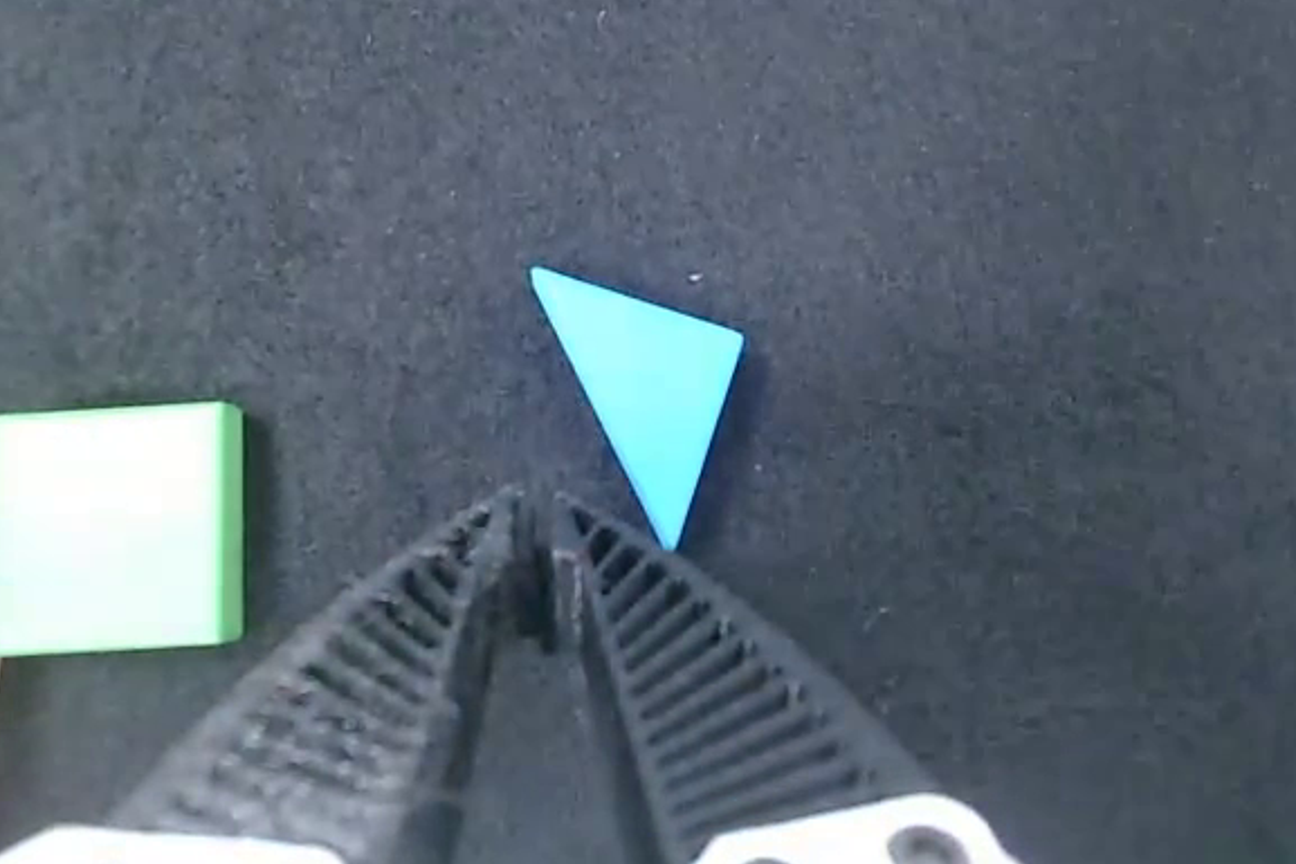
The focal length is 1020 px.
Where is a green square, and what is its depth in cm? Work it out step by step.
Pixel: (113, 506)
Opposite edges: (112, 409), (112, 649)
Span in pixels = 649 - 409 = 240 px
Real span ≈ 3.5 cm
Depth = focal length · real span / span in pixels = 1020 · 3.5 / 240 = 14.9 cm
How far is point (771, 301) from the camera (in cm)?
16.2
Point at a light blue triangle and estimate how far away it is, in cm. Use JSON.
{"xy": [652, 362], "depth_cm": 15.3}
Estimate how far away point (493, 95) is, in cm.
16.8
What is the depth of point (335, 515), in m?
0.159
